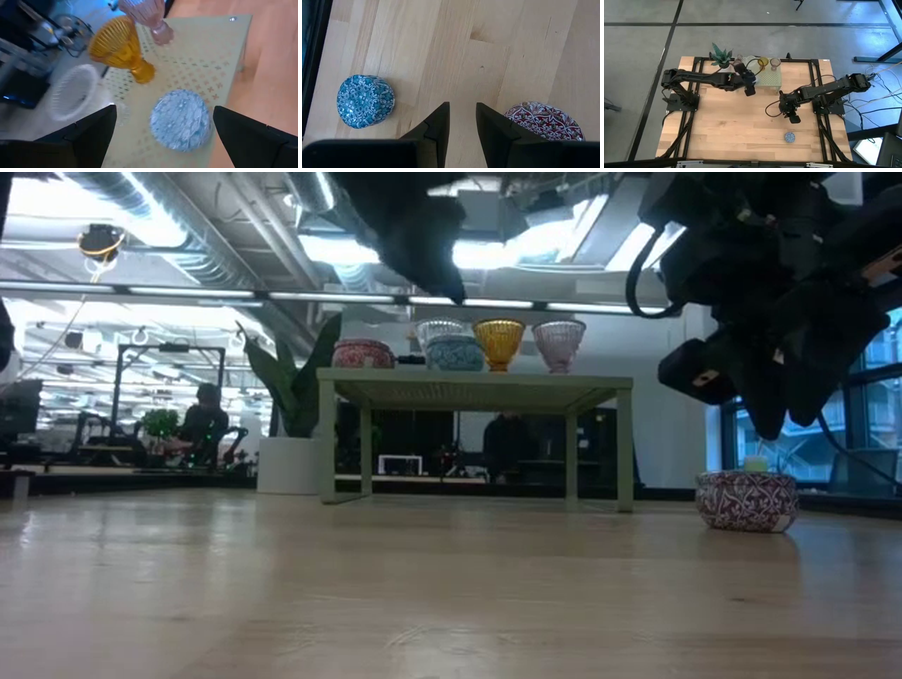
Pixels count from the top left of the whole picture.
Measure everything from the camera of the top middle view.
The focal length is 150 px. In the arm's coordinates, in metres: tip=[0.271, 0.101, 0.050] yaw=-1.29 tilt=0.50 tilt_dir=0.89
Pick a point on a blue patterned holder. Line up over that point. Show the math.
Blue patterned holder: pixel (365, 100)
Spot straight below the gripper: (475, 103)
Offset right in the picture ≈ -0.112 m
Offset up in the picture ≈ 0.001 m
Picture right, in the arm's axes = (cos(yaw), sin(yaw)) = (cos(-1.29), sin(-1.29)) = (0.277, -0.961)
Picture up, in the arm's axes = (-sin(yaw), cos(yaw)) = (0.961, 0.277)
Move = offset right * picture right + offset up * picture up = -0.112 * (0.277, -0.961) + 0.001 * (0.961, 0.277) = (-0.030, 0.108) m
Target = tip + move = (0.271, 0.101) + (-0.030, 0.108) = (0.241, 0.209) m
Length of the move = sqrt((-0.030)^2 + 0.108^2) = 0.112 m
Lined up already (within 0.02 m)? 0.112 >= 0.02, so no
